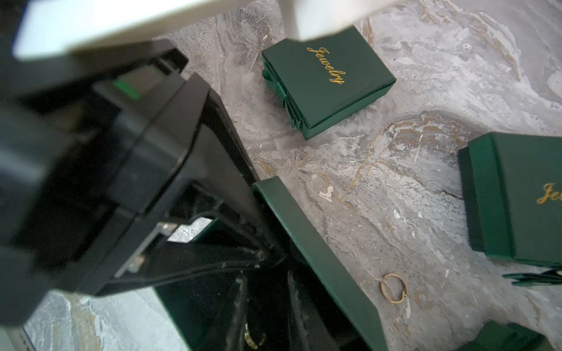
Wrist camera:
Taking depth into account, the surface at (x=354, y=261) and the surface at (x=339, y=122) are 11.7 cm apart.
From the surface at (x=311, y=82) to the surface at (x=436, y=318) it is 20.4 cm.
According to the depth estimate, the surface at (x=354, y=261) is 16.8 cm from the camera.
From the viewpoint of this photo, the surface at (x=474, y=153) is 16.1 cm away.
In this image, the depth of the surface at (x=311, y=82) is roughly 17.0 cm.
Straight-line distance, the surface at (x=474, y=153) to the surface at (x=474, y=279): 9.6 cm.
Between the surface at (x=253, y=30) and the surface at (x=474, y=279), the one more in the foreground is the surface at (x=474, y=279).
